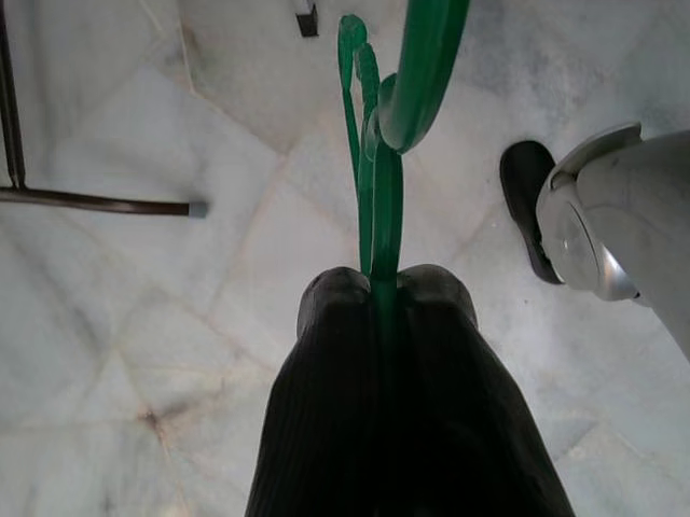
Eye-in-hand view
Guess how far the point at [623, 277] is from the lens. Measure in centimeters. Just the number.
26.4

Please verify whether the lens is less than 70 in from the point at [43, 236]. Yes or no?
Yes.

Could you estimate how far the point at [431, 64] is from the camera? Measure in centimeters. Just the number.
5.7

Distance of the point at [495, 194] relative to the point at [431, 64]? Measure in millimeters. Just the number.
557

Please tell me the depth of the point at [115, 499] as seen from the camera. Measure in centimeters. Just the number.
81.7

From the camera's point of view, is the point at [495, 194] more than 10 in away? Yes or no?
Yes.

